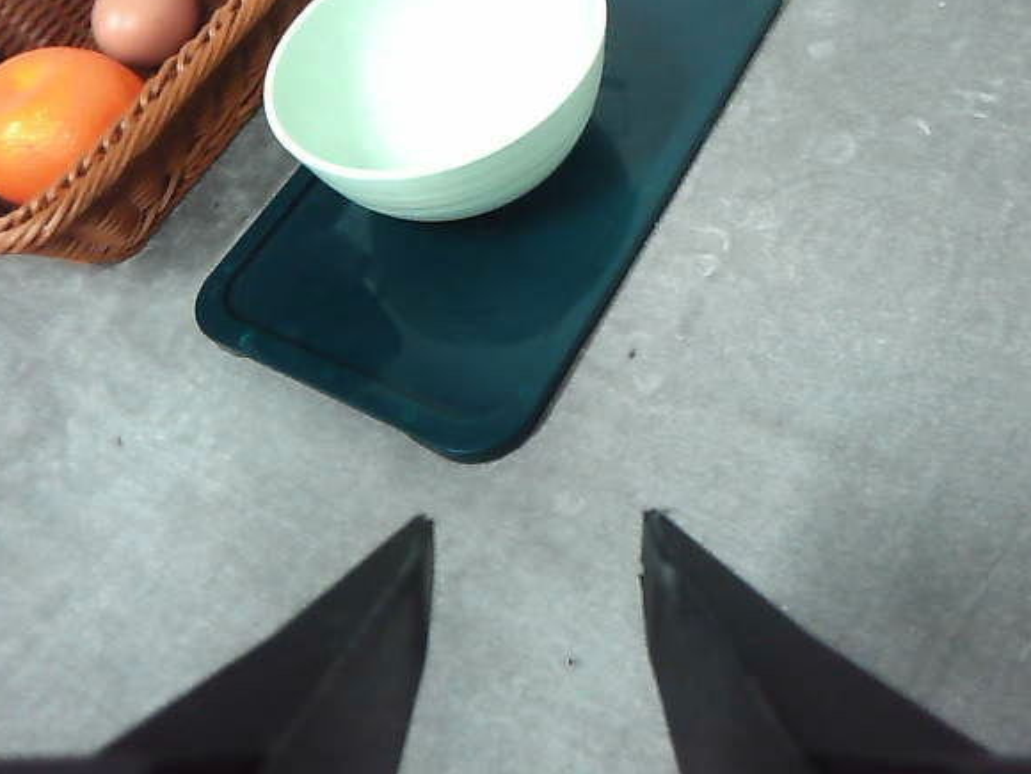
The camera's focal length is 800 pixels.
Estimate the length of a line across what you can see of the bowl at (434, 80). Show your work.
Physical size ≈ 12.7 cm
Edges: (267, 74), (599, 74)
Size in the image = 599 - 267 = 332 px
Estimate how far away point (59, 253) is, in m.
0.336
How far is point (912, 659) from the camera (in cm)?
22.3
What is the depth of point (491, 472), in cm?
27.8
